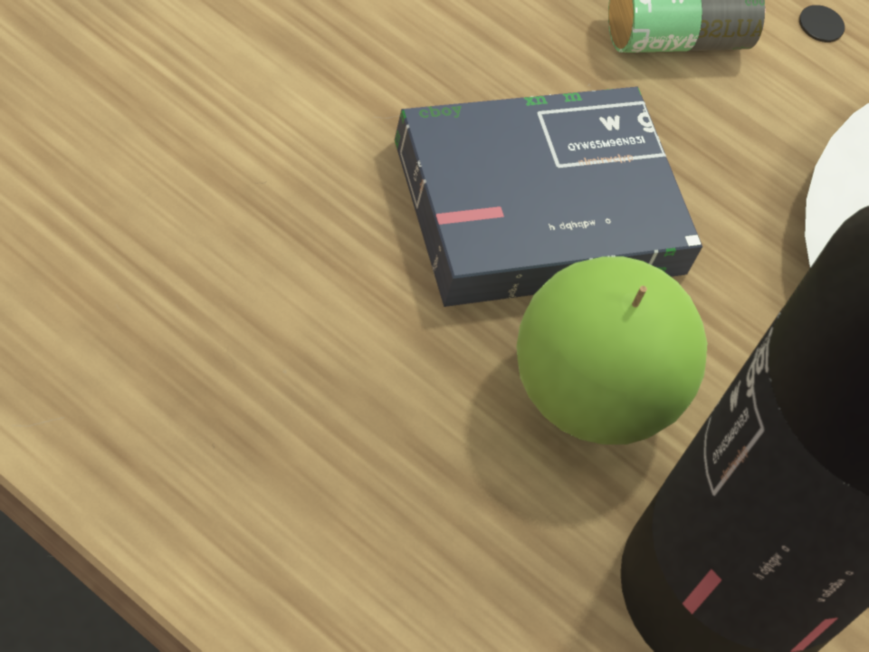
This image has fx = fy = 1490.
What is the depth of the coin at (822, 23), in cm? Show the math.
True size ~ 2.1 cm
Edge pixels: (801, 13), (843, 34)
Size in the image = sqrt((843 - 801)**2 + (34 - 13)**2) = 47 px
Depth = focal length * true size / size in the image = 1490 * 2.1 / 47 = 66.6 cm
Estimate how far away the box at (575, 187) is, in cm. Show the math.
True size ~ 10.6 cm
Edge pixels: (414, 209), (673, 174)
Size in the image = sqrt((673 - 414)**2 + (209 - 174)**2) = 261 px
Depth = focal length * true size / size in the image = 1490 * 10.6 / 261 = 60.5 cm
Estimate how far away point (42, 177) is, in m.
0.579
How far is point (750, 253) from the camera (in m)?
0.618
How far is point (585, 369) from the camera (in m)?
0.512
